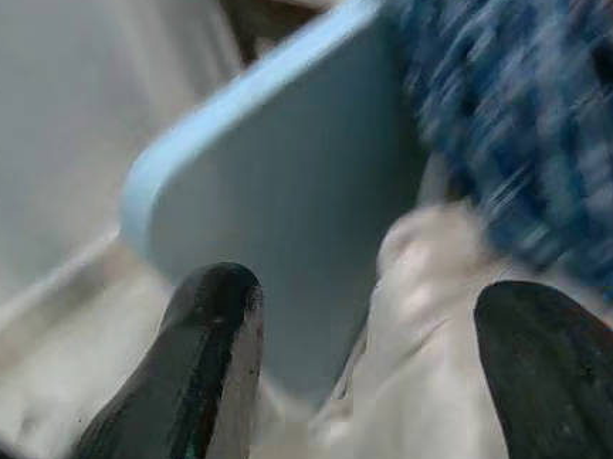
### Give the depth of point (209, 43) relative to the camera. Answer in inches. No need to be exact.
41 in.

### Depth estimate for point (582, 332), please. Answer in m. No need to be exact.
0.07 m.

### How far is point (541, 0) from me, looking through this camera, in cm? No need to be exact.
21 cm.

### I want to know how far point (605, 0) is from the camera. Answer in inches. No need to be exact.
8 in.

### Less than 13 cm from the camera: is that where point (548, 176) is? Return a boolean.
False

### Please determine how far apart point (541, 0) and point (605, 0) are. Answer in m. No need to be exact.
0.02 m.

